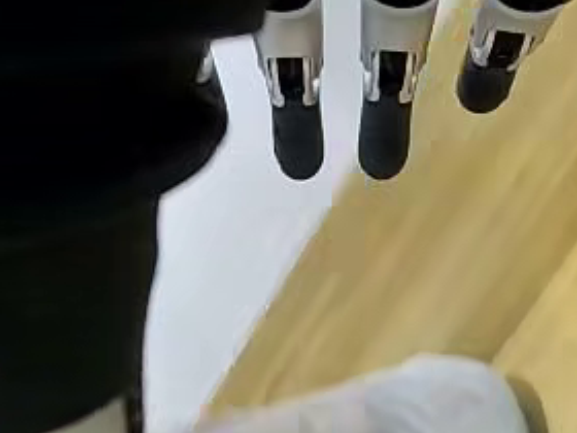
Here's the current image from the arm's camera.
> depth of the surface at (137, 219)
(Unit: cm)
Roughly 5.3cm.
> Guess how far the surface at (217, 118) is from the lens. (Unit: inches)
Approximately 2.3in.
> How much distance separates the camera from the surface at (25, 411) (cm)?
It's 5.3cm away.
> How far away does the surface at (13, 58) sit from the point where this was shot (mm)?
Roughly 43mm.
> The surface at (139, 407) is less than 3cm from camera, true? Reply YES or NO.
NO
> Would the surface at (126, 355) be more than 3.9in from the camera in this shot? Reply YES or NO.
NO
